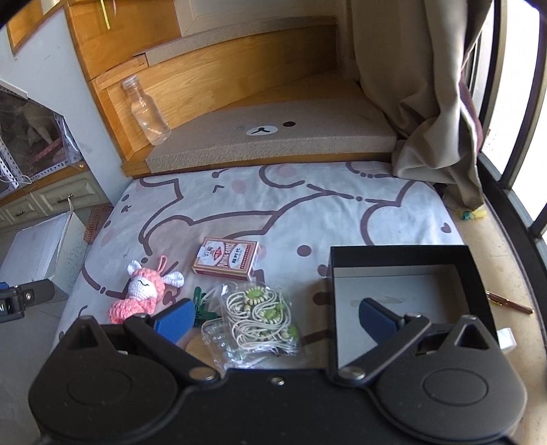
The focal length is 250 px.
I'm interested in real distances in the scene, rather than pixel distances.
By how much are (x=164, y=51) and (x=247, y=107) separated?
272 millimetres

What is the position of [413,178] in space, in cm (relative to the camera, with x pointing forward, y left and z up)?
(46.0, -27.5, 11.8)

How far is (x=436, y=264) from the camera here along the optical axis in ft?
1.00

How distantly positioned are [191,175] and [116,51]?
0.40 meters

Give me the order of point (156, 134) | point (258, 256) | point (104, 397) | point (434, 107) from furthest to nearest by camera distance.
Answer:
point (156, 134) → point (434, 107) → point (258, 256) → point (104, 397)

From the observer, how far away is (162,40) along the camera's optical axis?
0.59 meters

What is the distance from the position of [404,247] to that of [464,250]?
0.09 m

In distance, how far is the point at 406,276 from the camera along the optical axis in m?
0.33

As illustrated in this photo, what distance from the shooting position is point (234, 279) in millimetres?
354

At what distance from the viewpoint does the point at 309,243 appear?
0.38 meters

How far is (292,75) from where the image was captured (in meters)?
0.73

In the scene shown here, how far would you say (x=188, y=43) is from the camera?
0.45 m

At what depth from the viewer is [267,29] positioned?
0.55 metres

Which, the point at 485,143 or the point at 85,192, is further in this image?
the point at 85,192

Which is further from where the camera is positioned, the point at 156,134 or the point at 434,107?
the point at 156,134

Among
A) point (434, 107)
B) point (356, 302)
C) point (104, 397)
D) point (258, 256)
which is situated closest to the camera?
point (104, 397)

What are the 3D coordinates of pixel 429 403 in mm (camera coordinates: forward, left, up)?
(40, -33, -37)

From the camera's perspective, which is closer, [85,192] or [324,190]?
[324,190]

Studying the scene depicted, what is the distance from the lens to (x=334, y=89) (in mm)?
649

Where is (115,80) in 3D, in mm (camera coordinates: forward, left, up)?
(393, 363, 344)

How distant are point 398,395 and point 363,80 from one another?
0.69 metres

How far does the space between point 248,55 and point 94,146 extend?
1.598ft

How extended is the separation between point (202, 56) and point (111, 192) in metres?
0.46
